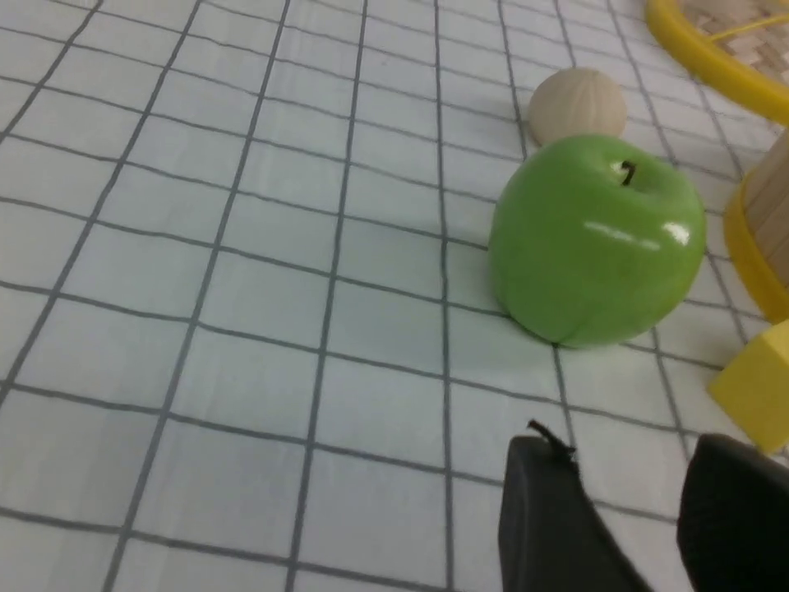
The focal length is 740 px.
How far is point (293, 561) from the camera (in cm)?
21.2
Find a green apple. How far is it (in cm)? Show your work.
Position in the image: (597, 237)
Endpoints: (546, 339), (640, 151)
Span in pixels = √((640 − 546)² + (339 − 151)²) = 210 px
Real span ≈ 8.0 cm
Depth = focal length × real span ÷ span in pixels = 740 × 8.0 ÷ 210 = 28.2 cm
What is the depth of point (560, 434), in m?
0.272
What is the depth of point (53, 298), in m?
0.252
